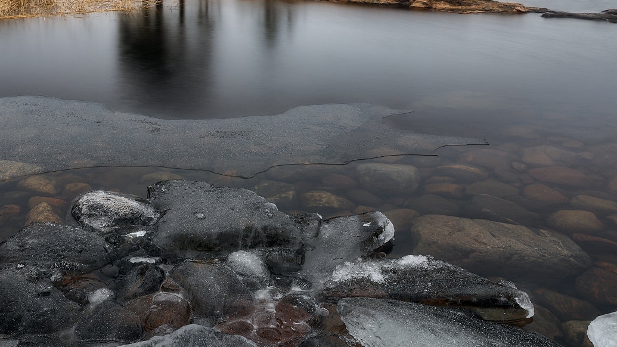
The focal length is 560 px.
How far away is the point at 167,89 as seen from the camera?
729cm

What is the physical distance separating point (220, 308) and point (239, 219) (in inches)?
33.3

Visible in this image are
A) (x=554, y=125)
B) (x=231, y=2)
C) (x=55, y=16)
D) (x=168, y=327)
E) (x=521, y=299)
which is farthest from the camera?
(x=231, y=2)

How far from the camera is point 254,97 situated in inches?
282

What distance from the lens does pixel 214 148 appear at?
5.22 metres

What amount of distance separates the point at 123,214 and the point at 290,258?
1201 millimetres

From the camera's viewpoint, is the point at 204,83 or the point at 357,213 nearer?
the point at 357,213

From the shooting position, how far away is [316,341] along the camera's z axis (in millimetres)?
2825

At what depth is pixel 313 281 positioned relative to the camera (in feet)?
11.3

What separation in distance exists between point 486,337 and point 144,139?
3.53 metres

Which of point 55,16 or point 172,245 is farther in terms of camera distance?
point 55,16

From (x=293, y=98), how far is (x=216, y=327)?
4.62 metres

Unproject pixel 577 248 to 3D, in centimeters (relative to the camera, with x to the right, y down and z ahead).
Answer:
(175, 50, 416)

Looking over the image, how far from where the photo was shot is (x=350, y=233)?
3884 millimetres

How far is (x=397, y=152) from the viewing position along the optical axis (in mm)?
5481

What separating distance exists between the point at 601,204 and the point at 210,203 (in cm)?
307

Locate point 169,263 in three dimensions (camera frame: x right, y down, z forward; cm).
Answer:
(-88, 57, 344)

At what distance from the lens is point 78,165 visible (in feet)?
14.9

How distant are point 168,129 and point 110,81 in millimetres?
2324

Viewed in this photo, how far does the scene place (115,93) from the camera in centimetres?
687

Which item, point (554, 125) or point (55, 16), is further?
point (55, 16)

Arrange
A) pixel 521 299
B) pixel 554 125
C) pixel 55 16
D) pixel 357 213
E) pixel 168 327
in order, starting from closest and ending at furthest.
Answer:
1. pixel 168 327
2. pixel 521 299
3. pixel 357 213
4. pixel 554 125
5. pixel 55 16

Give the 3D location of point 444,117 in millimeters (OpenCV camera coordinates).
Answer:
(1510, -661, 6818)
